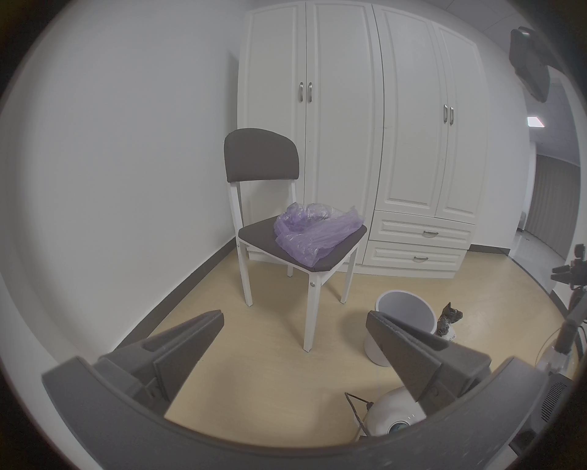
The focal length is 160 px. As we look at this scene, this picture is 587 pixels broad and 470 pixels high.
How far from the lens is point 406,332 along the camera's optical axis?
0.062 metres

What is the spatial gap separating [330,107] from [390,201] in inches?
23.31

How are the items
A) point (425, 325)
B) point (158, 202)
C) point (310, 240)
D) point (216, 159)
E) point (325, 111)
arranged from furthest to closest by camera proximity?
point (216, 159) → point (325, 111) → point (158, 202) → point (425, 325) → point (310, 240)

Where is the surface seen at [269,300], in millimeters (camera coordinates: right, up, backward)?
(-129, -344, -808)

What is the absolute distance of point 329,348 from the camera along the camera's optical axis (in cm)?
55.7

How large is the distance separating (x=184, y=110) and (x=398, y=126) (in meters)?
1.116

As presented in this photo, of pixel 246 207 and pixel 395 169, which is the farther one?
pixel 246 207

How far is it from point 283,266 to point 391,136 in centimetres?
102.7

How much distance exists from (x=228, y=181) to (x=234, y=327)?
625 millimetres

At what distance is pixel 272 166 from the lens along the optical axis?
0.622m

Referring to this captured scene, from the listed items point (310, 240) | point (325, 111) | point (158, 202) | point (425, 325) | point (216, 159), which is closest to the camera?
point (310, 240)

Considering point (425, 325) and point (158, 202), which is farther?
point (158, 202)

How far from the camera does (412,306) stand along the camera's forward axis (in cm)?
49.8

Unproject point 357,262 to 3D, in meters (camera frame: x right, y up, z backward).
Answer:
(0.412, -0.169, -0.978)

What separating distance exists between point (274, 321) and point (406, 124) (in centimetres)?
118.0

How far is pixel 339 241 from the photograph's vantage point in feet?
1.384

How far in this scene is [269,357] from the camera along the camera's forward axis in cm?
52.3

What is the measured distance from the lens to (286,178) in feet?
2.363

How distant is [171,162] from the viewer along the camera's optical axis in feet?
2.045

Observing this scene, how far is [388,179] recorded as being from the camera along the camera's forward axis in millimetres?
736

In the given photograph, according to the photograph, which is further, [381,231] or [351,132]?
[381,231]

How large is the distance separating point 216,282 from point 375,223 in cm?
102.8

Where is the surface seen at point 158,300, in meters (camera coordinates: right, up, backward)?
(-0.666, -0.316, -0.599)
